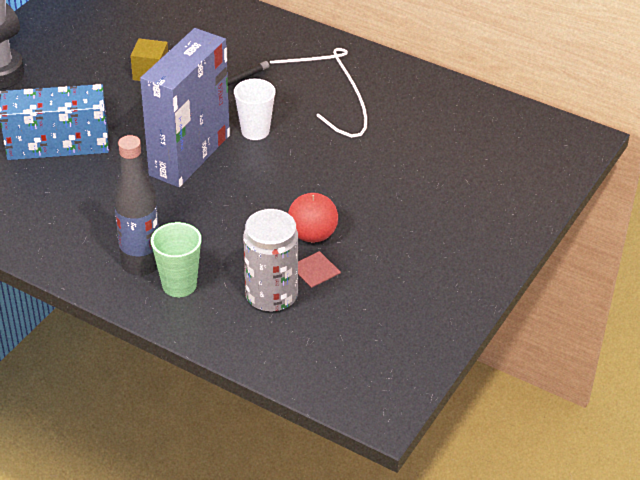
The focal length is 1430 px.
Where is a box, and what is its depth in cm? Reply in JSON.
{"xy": [54, 122], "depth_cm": 227.1}
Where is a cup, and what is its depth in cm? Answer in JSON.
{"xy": [177, 257], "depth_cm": 202.4}
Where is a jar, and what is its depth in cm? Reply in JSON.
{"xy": [271, 260], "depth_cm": 199.7}
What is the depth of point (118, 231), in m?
2.08
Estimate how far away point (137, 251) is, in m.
2.09
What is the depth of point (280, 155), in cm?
233.0
